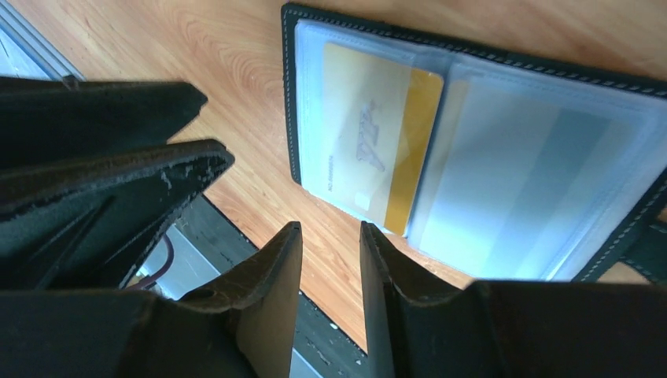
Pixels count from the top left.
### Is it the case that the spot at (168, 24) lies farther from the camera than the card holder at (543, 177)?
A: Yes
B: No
A

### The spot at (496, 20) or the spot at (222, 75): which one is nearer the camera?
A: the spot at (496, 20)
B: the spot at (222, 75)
A

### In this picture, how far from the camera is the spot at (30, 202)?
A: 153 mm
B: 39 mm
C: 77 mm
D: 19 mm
C

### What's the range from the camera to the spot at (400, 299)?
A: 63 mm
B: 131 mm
A

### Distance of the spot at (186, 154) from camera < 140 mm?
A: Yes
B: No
A

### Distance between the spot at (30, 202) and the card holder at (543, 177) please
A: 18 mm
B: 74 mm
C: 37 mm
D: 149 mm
D

